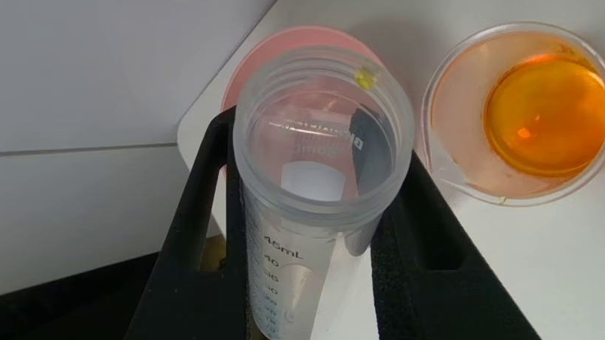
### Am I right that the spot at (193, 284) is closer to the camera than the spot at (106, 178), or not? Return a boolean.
True

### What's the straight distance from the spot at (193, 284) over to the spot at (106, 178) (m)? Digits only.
0.482

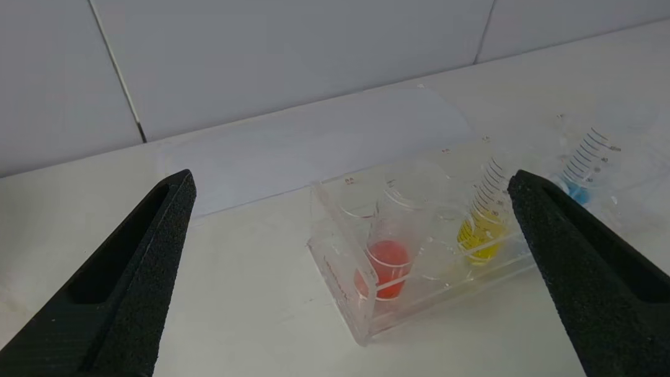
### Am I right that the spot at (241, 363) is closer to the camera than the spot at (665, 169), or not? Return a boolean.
True

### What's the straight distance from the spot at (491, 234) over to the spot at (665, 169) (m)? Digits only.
0.258

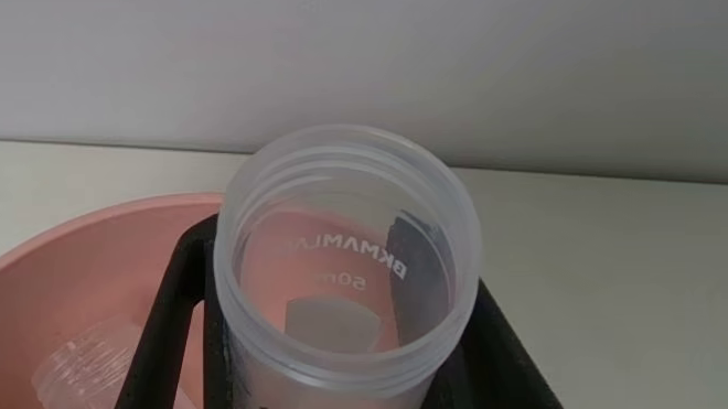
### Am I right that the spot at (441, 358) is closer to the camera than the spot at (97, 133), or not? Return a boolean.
True

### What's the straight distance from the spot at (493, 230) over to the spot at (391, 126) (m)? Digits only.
0.052

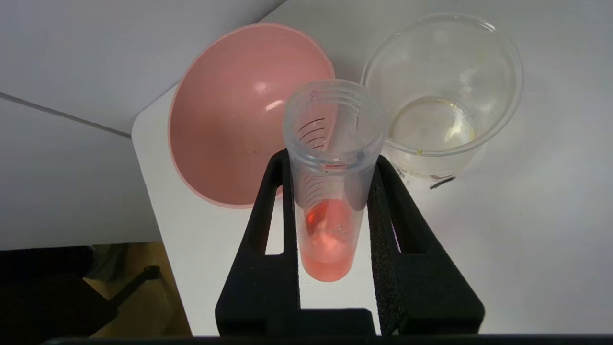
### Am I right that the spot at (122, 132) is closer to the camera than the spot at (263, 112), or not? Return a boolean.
False

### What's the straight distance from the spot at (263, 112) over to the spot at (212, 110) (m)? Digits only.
0.050

